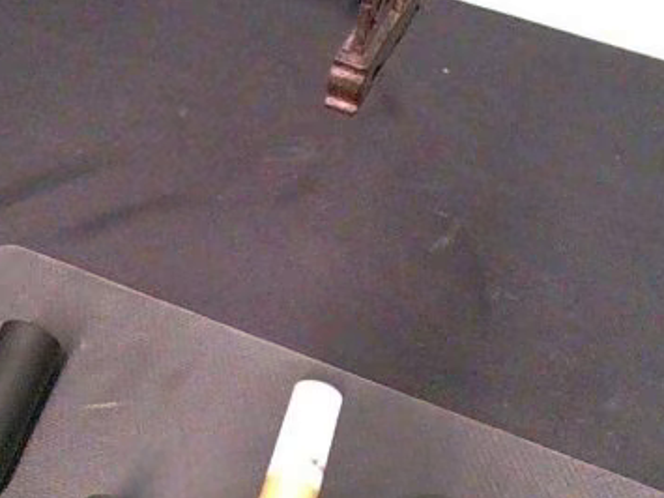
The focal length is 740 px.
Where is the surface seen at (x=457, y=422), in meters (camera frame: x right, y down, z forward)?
(0.036, 0.051, 0.219)

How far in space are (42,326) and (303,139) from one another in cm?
13.0

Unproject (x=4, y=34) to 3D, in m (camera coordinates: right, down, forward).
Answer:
(-0.143, -0.094, 0.311)

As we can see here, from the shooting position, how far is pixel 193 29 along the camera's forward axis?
326 mm

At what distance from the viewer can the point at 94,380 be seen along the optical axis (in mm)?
212

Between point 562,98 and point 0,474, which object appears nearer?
point 0,474

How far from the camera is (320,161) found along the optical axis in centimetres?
28.2

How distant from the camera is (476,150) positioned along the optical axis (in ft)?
0.97

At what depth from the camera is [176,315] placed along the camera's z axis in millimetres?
230

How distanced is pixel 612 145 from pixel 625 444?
0.13 metres

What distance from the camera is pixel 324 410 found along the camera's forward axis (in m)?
0.20

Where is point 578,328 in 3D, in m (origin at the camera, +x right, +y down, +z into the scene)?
(0.078, 0.026, 0.246)

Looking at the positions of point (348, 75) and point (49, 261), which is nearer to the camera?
point (49, 261)

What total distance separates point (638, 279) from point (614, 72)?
0.11 metres

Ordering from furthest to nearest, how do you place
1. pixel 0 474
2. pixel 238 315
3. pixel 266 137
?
pixel 266 137 > pixel 238 315 > pixel 0 474

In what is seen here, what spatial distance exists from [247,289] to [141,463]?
0.07 metres

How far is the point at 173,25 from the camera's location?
32.7 centimetres

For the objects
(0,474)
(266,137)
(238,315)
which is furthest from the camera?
(266,137)

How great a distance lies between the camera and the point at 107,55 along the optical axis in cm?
31.0

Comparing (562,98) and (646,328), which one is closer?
(646,328)

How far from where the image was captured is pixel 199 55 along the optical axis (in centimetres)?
31.6

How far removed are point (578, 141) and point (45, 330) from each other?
0.21m

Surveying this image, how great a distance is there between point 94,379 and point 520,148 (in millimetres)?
184
